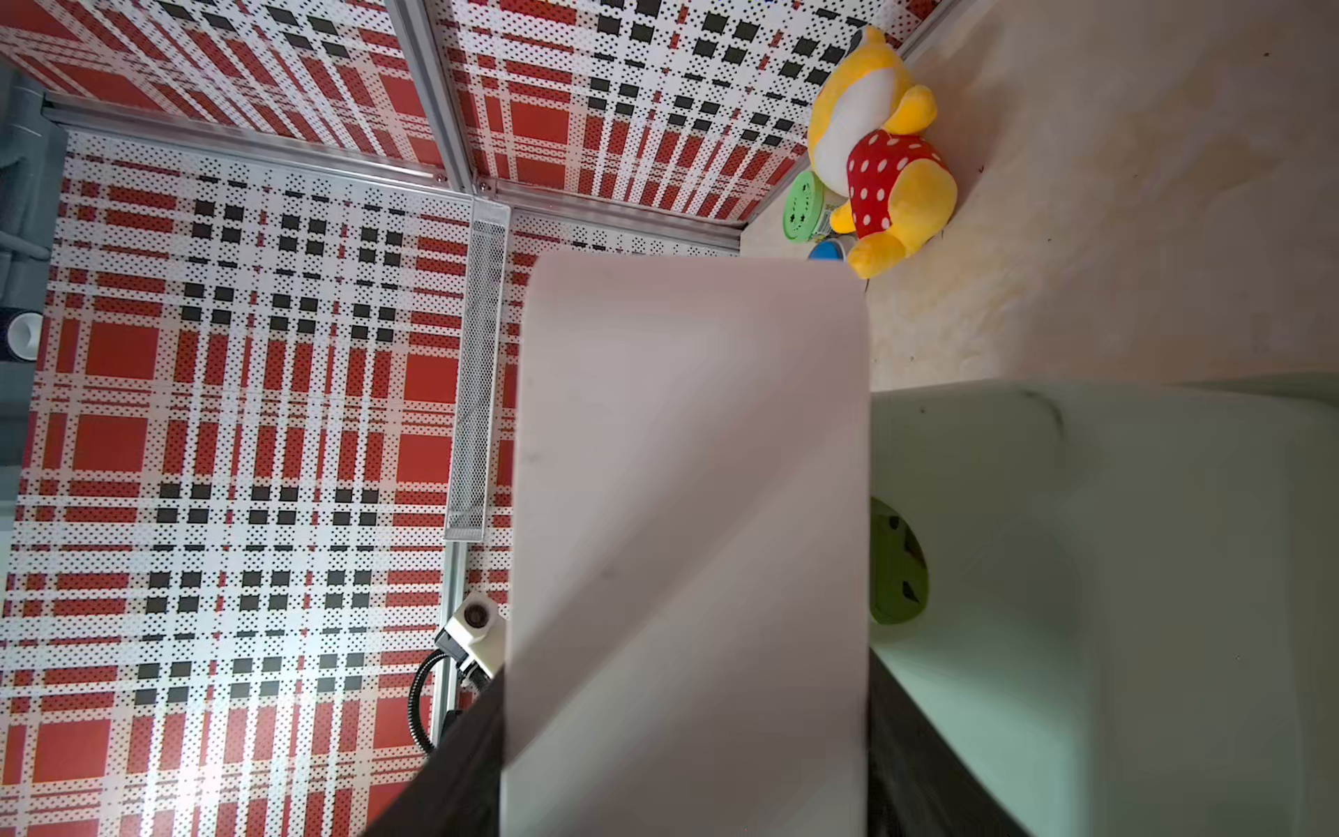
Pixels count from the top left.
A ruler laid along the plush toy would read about 16.5 cm.
